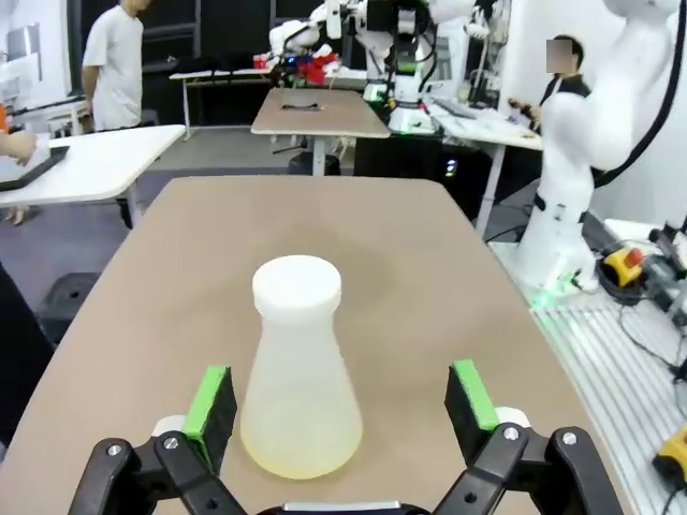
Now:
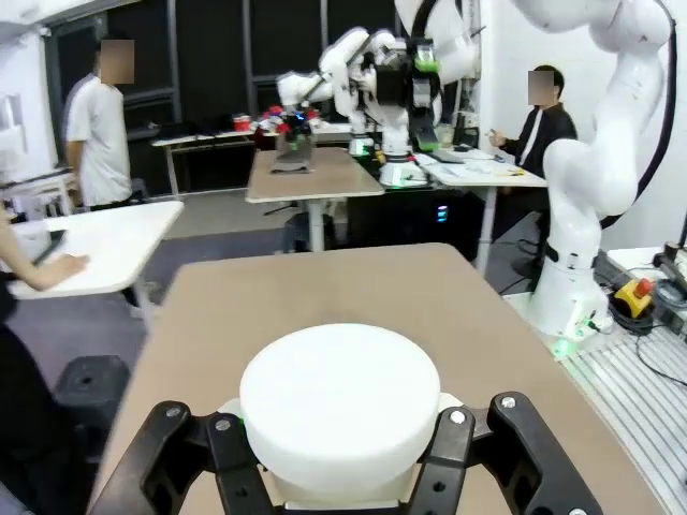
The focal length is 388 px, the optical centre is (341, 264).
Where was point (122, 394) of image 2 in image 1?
hidden
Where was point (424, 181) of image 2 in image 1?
[432, 130]
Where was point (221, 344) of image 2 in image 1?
[192, 247]
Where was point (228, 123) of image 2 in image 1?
[246, 61]
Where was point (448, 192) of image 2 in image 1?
[459, 148]
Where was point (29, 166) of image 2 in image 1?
[43, 94]
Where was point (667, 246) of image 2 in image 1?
[667, 225]
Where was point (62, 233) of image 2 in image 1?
[64, 150]
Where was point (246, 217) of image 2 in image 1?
[255, 154]
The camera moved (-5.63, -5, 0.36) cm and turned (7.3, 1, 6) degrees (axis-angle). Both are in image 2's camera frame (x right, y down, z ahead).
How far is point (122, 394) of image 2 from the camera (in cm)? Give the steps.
Match in image 1: hidden, so can't triangulate
Depth by eye ≈ 108.3 cm
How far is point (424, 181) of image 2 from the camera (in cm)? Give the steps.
Match in image 1: (432, 130)
Lens distortion: too large to triangulate
Depth by eye ≈ 175.1 cm
